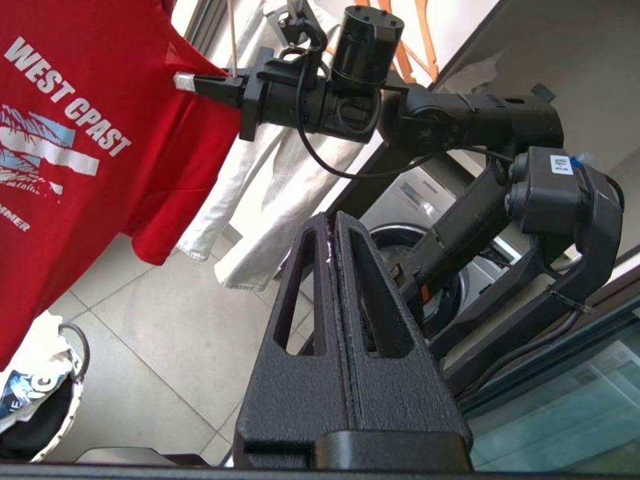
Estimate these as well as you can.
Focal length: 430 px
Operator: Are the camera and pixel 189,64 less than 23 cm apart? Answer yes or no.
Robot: no
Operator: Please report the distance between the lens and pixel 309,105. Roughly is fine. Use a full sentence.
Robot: From where the picture was taken, pixel 309,105 is about 47 cm away.
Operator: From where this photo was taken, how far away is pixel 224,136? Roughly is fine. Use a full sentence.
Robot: The picture puts pixel 224,136 at a depth of 53 cm.
